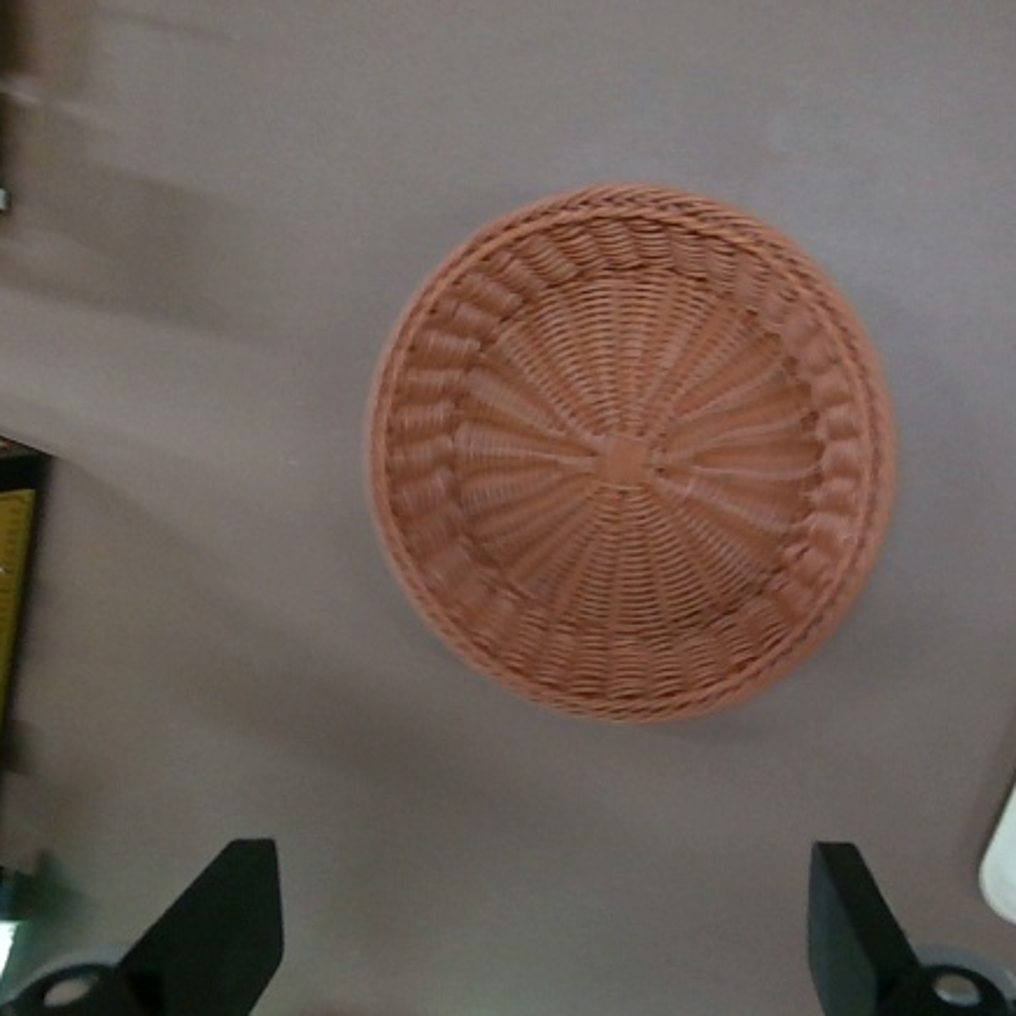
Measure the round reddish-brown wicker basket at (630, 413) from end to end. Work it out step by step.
Physical size ~ 28.8 cm
Opposite edges: (631, 187), (631, 718)
Size in the image = 718 - 187 = 531 px
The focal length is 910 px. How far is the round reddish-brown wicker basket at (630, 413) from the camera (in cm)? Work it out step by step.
Depth = focal length * physical size / size in the image = 910 * 28.8 / 531 = 49.4 cm
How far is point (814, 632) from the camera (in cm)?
49.3
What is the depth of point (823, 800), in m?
0.573
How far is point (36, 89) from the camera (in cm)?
56.3
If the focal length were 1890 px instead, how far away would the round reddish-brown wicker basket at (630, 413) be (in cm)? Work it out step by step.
Depth = focal length * physical size / size in the image = 1890 * 28.8 / 531 = 102.5 cm
